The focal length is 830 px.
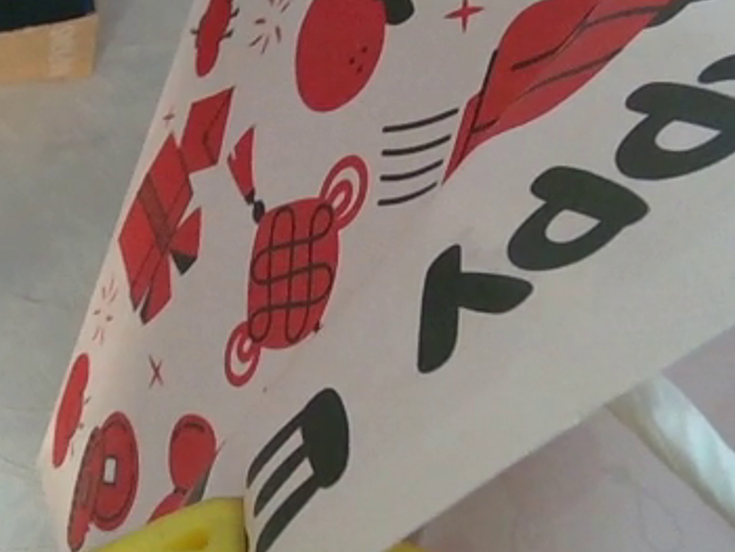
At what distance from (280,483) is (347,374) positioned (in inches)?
0.48

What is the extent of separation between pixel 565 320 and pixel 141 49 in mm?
421

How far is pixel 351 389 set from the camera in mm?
80

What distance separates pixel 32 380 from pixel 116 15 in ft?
0.691

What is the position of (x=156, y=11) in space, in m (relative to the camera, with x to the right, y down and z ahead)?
(-0.120, -0.152, 0.454)

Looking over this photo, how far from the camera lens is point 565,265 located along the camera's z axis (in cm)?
7.1

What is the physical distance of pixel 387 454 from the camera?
7.2 cm

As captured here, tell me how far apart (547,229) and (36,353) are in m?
0.347

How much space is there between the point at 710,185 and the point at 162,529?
58 mm

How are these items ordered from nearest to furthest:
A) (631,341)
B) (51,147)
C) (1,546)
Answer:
1. (631,341)
2. (1,546)
3. (51,147)

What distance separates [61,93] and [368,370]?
0.389 meters

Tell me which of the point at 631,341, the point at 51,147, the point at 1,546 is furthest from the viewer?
the point at 51,147

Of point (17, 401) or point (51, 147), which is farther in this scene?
point (51, 147)

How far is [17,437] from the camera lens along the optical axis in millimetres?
360

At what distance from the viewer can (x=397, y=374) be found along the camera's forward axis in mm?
76

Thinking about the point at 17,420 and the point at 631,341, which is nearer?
the point at 631,341

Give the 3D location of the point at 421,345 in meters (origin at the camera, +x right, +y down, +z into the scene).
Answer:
(0.005, 0.006, 0.077)

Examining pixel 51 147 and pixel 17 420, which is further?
pixel 51 147

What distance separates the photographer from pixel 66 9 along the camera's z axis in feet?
1.231

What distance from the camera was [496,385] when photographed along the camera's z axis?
6.8cm

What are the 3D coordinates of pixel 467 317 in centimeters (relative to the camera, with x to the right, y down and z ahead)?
(0.9, 0.4, 7.5)

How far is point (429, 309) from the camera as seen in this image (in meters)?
0.079

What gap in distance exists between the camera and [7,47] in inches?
14.66
